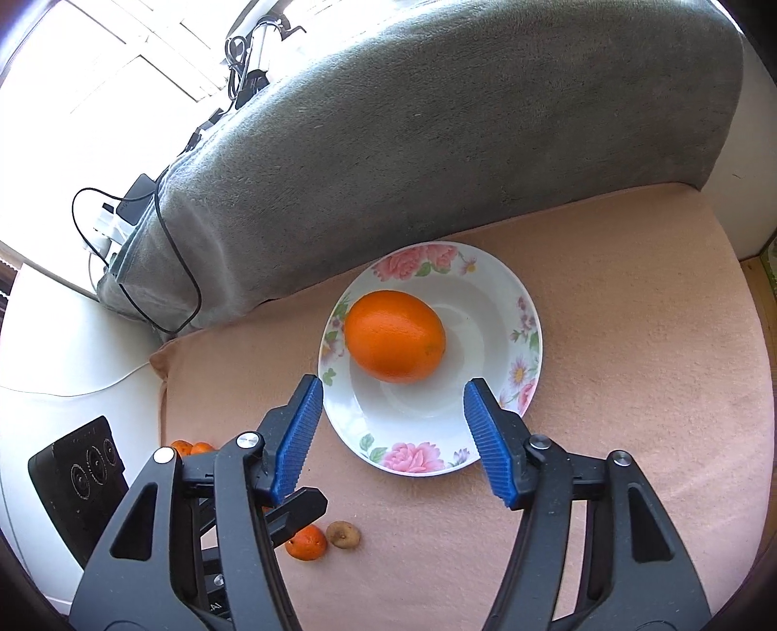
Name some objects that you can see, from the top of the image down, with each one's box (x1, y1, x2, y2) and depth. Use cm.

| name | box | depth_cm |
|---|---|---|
| gray towel | [98, 0, 742, 332] | 14.3 |
| white floral plate | [318, 242, 542, 477] | 21.2 |
| large orange fruit | [343, 290, 446, 383] | 19.1 |
| large orange fruit | [170, 440, 192, 457] | 31.8 |
| brown kiwi | [326, 521, 361, 549] | 19.1 |

